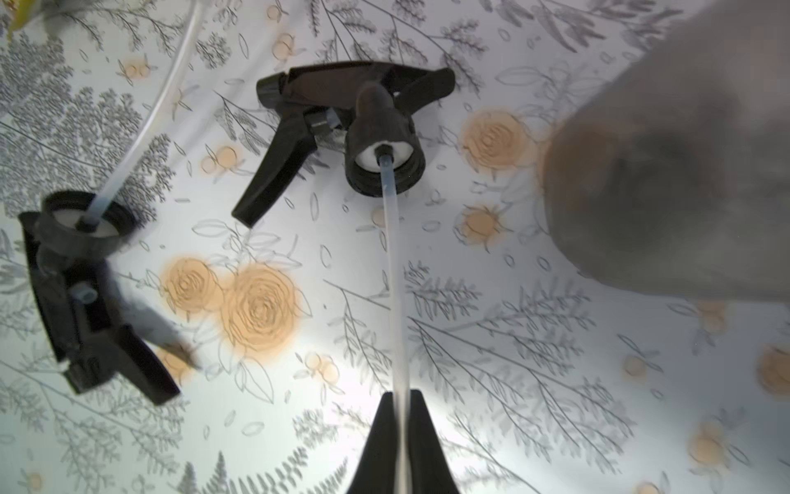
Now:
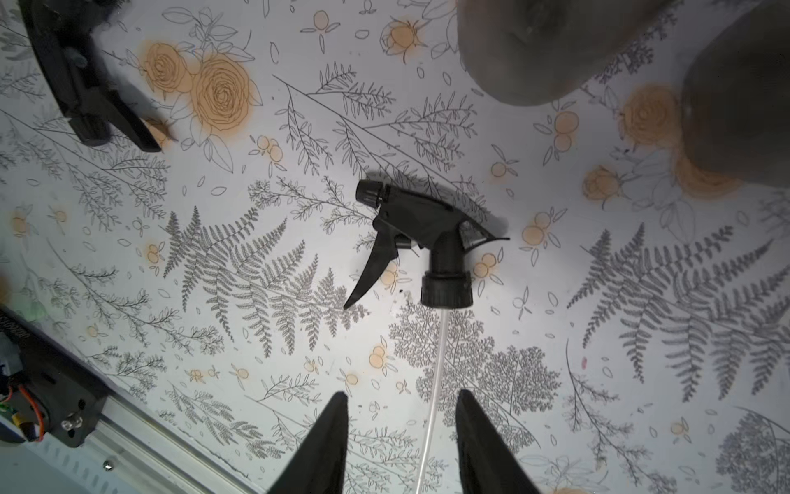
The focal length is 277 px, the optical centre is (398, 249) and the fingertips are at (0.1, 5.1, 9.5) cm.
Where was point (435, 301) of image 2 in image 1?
out of view
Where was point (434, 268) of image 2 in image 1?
out of view
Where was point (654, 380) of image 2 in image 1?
out of view
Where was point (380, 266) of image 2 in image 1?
out of view
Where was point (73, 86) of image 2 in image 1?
[76, 328]
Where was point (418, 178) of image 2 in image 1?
[526, 388]
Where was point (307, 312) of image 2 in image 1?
out of view
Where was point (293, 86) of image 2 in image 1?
[351, 290]
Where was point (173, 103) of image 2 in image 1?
[198, 324]
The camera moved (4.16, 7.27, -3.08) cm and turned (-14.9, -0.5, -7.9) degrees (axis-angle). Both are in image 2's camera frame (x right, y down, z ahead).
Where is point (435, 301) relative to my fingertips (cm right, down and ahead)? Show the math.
Same point in image 1: out of view, so can't triangulate
Depth by eye ~ 16.0 cm
Right of the camera ~ 2.1 cm
Down from the camera ~ 2.8 cm
From the fingertips = (right, down, depth) - fingertips = (2.1, 2.8, 16.0) - (0.1, 5.1, 9.5) = (2.0, -2.3, 6.5) cm
Would closing now pinch that exact spot? no
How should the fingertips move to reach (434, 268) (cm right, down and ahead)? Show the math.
Same point in image 1: out of view, so can't triangulate
Depth by eye ~ 16.3 cm
Right of the camera = (x - centre x) * depth / focal length = (434 - 398) * 16.3 / 277 = 2.1 cm
Down from the camera = (y - centre y) * depth / focal length = (268 - 249) * 16.3 / 277 = 1.1 cm
From the fingertips = (right, down, depth) - fingertips = (2.1, 1.1, 16.3) - (0.1, 5.1, 9.5) = (2.0, -4.0, 6.8) cm
Would closing now pinch that exact spot? no
